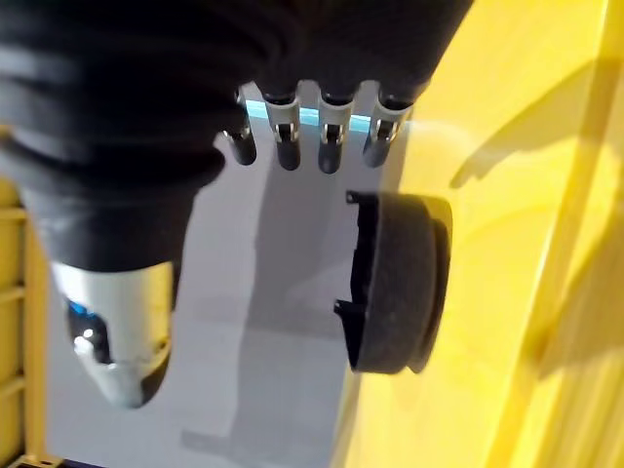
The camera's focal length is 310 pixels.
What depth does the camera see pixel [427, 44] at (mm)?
It's 85 millimetres away.
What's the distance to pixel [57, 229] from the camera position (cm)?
Somewhere near 6.6 centimetres.
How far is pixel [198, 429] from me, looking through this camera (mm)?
Depth: 823 millimetres.
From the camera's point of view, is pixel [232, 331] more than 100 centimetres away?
no
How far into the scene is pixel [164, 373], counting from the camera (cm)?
The camera is 9.8 centimetres from pixel [164, 373].
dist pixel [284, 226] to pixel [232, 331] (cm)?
About 30.4 centimetres apart.
